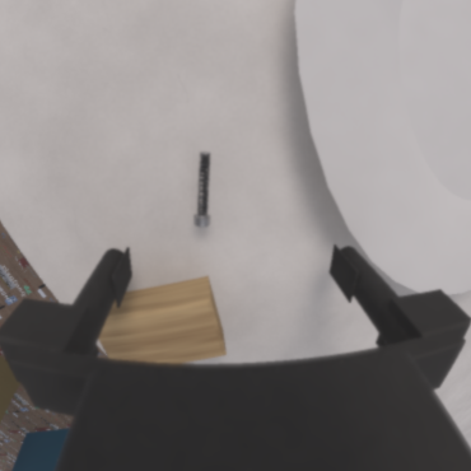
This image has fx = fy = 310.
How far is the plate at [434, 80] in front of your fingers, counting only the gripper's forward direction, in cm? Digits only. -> 0.9
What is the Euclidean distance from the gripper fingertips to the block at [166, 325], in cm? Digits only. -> 3.4
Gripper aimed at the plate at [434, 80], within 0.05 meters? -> No.
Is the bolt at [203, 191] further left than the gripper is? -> Yes.
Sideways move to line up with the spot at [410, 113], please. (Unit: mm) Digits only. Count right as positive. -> 71
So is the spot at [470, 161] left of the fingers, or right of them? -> right
